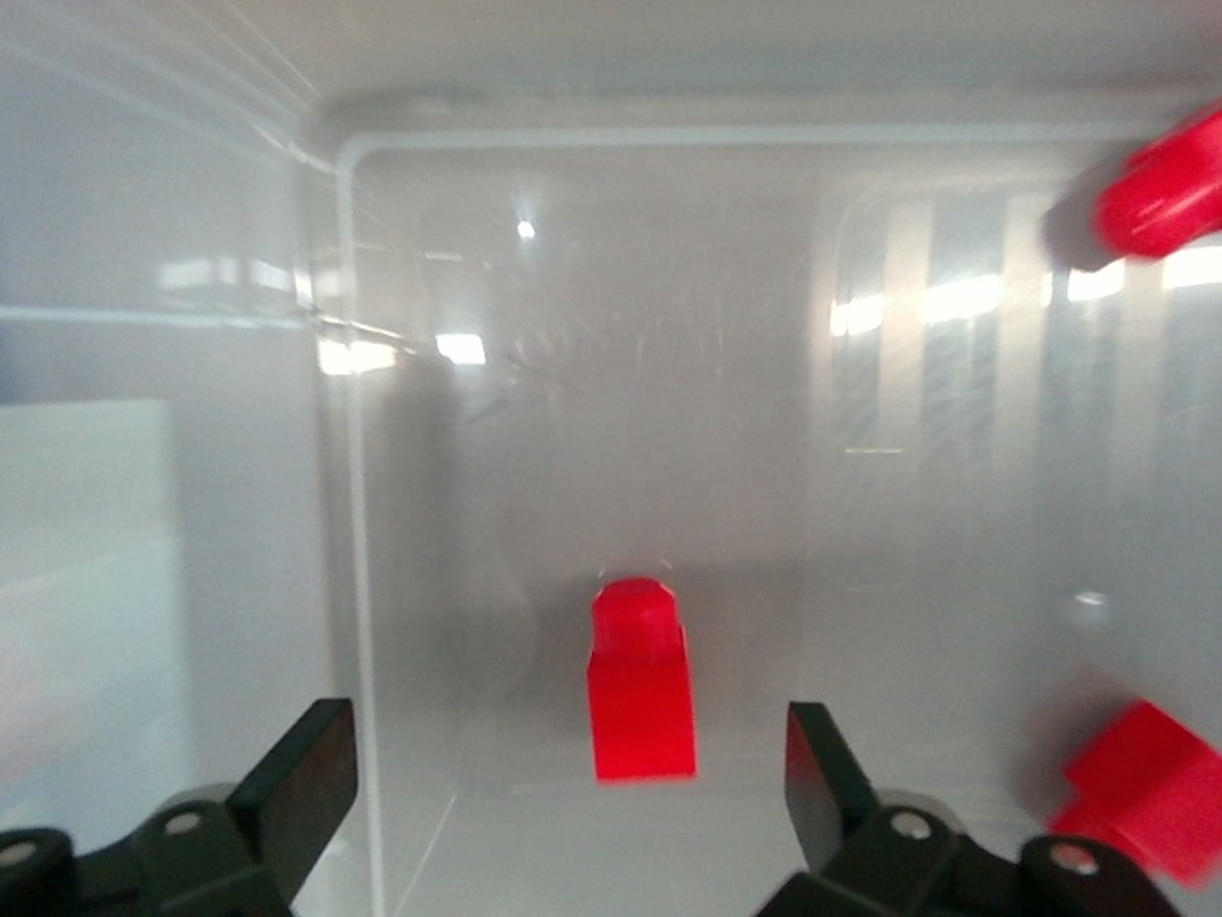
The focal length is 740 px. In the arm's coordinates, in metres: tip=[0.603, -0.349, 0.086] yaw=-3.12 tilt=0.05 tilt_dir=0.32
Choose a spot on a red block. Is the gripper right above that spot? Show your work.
Red block: pixel (638, 677)
Going straight down, the gripper lands at: (591, 657)
Error right in the picture: about 0.014 m
Error up in the picture: about -0.005 m
Picture right, in the arm's axes = (cos(yaw), sin(yaw)) = (cos(-3.12), sin(-3.12)) = (-1.000, -0.022)
Picture up, in the arm's axes = (-sin(yaw), cos(yaw)) = (0.022, -1.000)
Move = error right * picture right + error up * picture up = 0.014 * (-1.000, -0.022) + (-0.005) * (0.022, -1.000) = (-0.014, 0.005) m
Target = tip + move = (0.603, -0.349) + (-0.014, 0.005) = (0.589, -0.344) m
Distance to move = sqrt((-0.014)^2 + 0.005^2) = 0.015 m
Lined up (within 0.02 m)? 0.015 < 0.02, so yes
